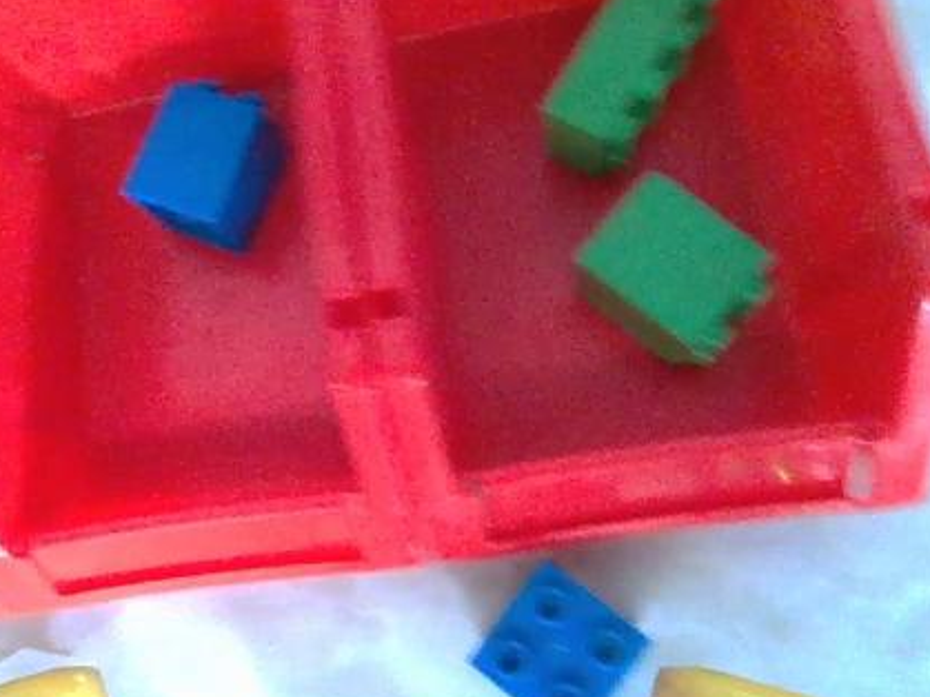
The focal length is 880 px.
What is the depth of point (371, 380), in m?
0.190
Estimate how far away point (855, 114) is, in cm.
18.7
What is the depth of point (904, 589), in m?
0.233
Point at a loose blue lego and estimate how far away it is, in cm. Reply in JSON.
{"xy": [558, 649], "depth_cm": 21.0}
